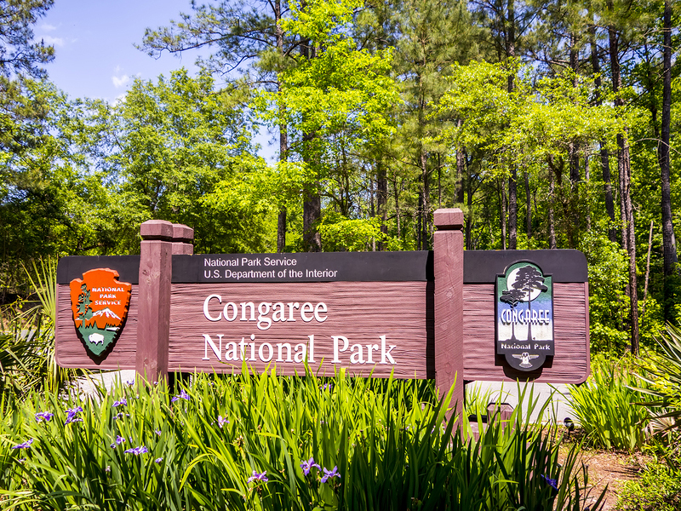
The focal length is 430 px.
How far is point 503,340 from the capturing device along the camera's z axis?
2984 mm

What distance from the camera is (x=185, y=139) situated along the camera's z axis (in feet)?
59.0

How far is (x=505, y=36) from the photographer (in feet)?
65.9

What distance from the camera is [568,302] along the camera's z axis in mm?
2965

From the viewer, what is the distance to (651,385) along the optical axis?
293 cm

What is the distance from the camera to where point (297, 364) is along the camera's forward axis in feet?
10.8

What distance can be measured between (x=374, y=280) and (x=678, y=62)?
721 inches

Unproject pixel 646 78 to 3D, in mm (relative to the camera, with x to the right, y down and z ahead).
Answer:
(12064, -6963, 17094)

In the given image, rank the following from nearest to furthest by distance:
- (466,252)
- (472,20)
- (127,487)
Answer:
(127,487), (466,252), (472,20)

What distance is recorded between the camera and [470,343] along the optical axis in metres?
3.06

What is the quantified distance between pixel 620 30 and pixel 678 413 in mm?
12108

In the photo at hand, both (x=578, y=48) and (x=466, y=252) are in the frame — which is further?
(x=578, y=48)

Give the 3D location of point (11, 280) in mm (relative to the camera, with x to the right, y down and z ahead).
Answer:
(-10765, 822, 14188)

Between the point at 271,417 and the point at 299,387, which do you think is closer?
the point at 271,417

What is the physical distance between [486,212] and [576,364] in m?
33.4

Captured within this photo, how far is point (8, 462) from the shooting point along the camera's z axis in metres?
2.17

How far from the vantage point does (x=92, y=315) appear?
3.52 metres

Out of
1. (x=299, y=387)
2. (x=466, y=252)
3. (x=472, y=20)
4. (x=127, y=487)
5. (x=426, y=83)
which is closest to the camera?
(x=127, y=487)

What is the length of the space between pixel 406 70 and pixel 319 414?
59.7 ft

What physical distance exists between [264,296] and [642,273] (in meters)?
17.5

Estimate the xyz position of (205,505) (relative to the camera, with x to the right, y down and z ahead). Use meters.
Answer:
(-0.52, 0.97, 1.68)

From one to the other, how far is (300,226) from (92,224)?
14940 millimetres

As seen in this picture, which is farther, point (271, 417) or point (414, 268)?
point (414, 268)
